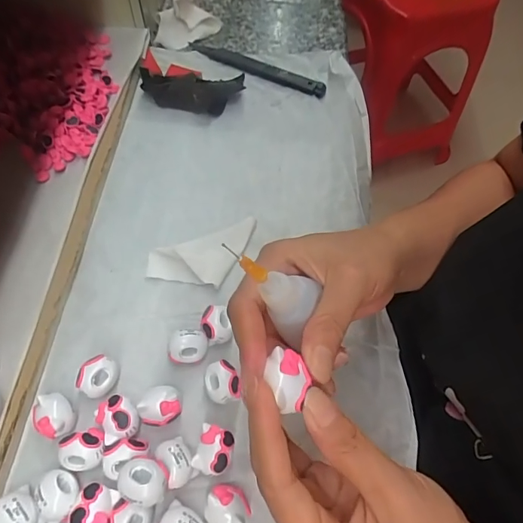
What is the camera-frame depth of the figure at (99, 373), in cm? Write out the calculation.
Opposite edges: (111, 358), (85, 394)
True size across the view ≈ 2.8 cm
Size in the image = √((111 - 85)² + (394 - 358)²) = 44 px
Focal length ≈ 440 px
Distance = focal length × true size / size in the image = 440 × 2.8 / 44 = 28.0 cm
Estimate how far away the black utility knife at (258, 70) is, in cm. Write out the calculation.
Opposite edges: (190, 44), (325, 92)
True size across the view ≈ 14.0 cm
Size in the image = √((325 - 190)² + (92 - 44)²) = 143 px
Distance = focal length × true size / size in the image = 440 × 14.0 / 143 = 43.1 cm
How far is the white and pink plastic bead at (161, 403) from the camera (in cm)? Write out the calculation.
Opposite edges: (136, 405), (181, 405)
True size across the view ≈ 2.7 cm
Size in the image = 181 - 136 = 45 px
Distance = focal length × true size / size in the image = 440 × 2.7 / 45 = 26.4 cm
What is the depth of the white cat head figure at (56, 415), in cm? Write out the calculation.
Opposite edges: (53, 392), (53, 439)
True size across the view ≈ 2.7 cm
Size in the image = 439 - 392 = 47 px
Distance = focal length × true size / size in the image = 440 × 2.7 / 47 = 25.3 cm
